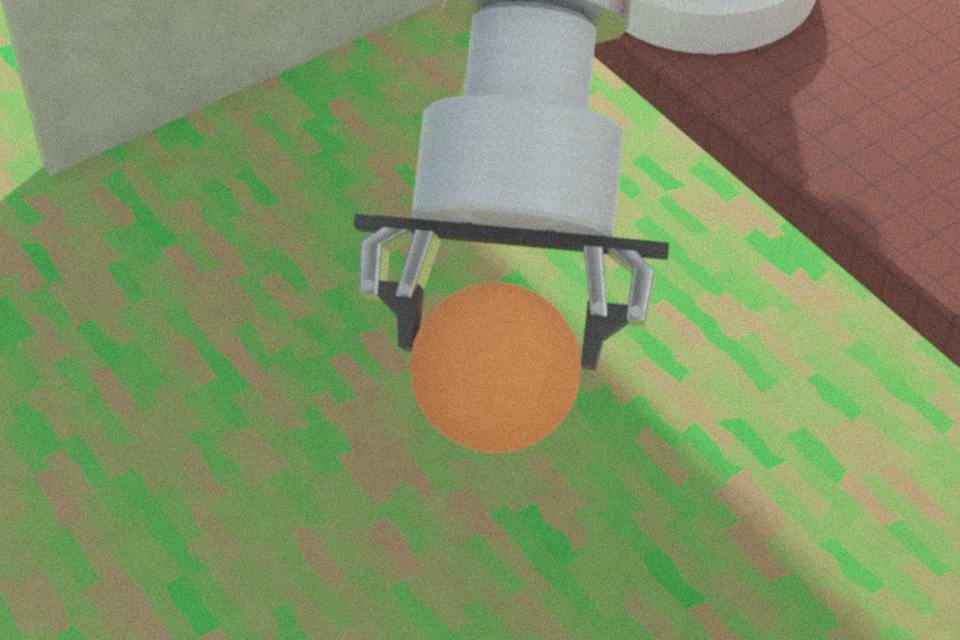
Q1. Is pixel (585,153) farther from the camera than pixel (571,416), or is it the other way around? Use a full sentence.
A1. In this photo, of pixel (585,153) and pixel (571,416), the more distant one is pixel (571,416).

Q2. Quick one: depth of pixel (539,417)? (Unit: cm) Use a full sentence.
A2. Relative to the camera, pixel (539,417) sits at a depth of 70 centimeters.

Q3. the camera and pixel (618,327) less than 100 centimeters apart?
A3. yes

